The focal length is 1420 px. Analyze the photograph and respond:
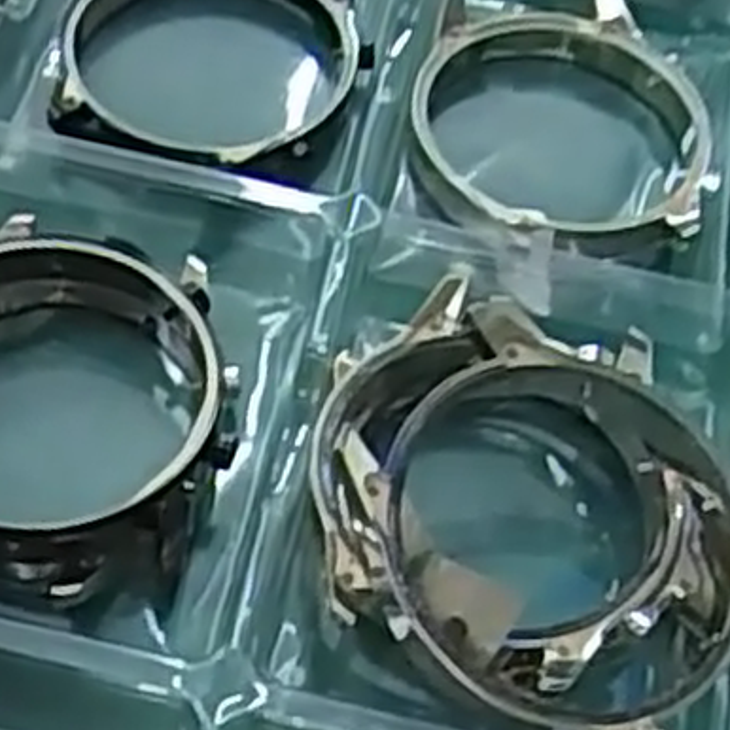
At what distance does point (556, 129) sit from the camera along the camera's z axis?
235 mm

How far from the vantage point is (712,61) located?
0.250 metres

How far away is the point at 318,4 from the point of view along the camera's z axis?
23.6 centimetres

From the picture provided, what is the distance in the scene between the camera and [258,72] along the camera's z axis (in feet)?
0.809

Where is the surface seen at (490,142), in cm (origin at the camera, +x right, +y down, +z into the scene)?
(2.0, -3.5, 23.3)

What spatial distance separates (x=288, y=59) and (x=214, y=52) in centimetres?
1.3

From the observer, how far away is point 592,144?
0.773ft

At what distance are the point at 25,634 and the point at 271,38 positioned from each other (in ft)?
0.409

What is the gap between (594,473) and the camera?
207 millimetres

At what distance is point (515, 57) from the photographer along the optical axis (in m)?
0.241

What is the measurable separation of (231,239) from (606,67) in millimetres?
72

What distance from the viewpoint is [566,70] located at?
0.242 m

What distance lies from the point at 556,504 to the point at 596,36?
0.258 ft

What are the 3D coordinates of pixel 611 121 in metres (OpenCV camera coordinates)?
(0.040, -0.040, 0.238)

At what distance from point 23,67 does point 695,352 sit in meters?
0.112

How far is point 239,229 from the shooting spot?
0.692 feet

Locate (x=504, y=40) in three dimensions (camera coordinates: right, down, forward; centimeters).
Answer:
(2.3, -5.3, 23.9)

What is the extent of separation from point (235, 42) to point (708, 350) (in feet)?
0.315
